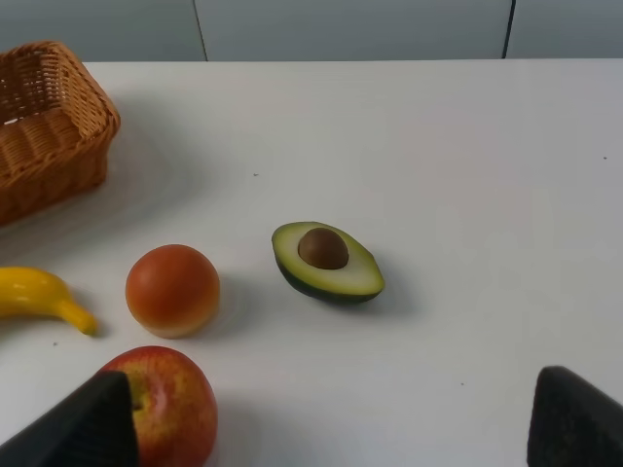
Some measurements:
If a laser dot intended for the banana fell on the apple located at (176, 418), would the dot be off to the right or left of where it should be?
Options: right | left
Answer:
right
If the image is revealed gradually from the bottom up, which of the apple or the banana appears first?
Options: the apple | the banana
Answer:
the apple
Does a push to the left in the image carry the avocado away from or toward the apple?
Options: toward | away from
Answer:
toward
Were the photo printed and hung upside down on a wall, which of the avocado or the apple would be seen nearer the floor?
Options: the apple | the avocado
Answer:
the avocado
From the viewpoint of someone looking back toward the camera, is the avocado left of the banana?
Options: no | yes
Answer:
yes
